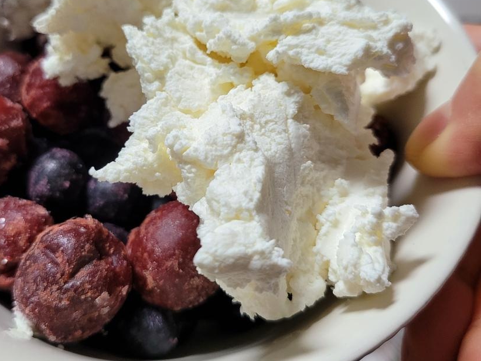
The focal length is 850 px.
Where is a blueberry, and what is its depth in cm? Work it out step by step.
Pixel: (57, 181)
Edge pixels: (54, 147), (61, 218)
Size in pixels = √((61 − 54)² + (218 − 147)²) = 71 px
Physical size ≈ 1.4 cm
Depth = focal length × physical size ÷ size in pixels = 850 × 1.4 ÷ 71 = 16.8 cm
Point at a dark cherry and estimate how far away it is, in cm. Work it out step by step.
Pixel: (72, 279)
Edge pixels: (41, 333), (103, 227)
Size in pixels = √((103 − 41)² + (333 − 227)²) = 123 px
Physical size ≈ 2.1 cm
Depth = focal length × physical size ÷ size in pixels = 850 × 2.1 ÷ 123 = 14.5 cm
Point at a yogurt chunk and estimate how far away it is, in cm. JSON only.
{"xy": [269, 129], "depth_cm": 14.7}
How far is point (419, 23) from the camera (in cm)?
17.5
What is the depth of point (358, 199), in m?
0.150
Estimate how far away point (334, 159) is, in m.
0.156
